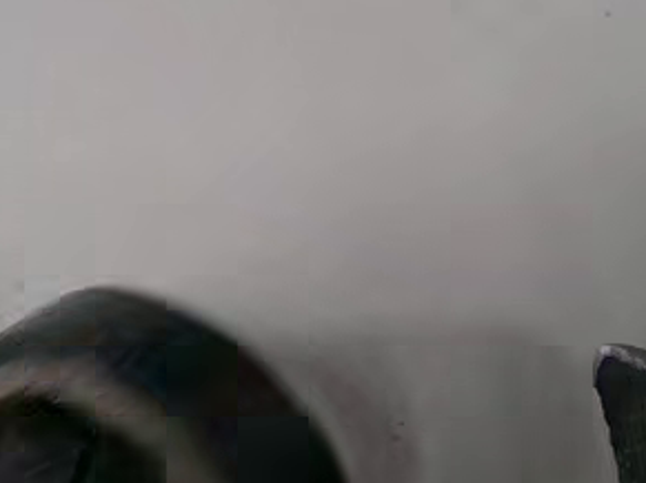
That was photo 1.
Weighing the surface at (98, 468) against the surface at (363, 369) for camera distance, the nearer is the surface at (98, 468).
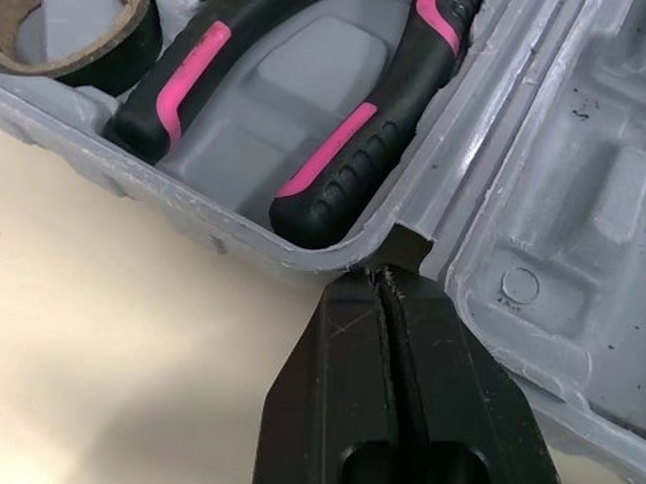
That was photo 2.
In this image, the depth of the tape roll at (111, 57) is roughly 0.115m.
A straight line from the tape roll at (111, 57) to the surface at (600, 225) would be 0.110m long.
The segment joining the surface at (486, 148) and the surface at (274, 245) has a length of 0.046m.
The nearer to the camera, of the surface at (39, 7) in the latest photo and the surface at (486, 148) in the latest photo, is the surface at (486, 148) in the latest photo.
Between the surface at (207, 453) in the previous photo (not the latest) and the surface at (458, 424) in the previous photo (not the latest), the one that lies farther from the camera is the surface at (458, 424) in the previous photo (not the latest).
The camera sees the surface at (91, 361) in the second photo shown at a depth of 0.102m.
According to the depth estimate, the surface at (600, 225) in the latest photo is 0.105m from the camera.
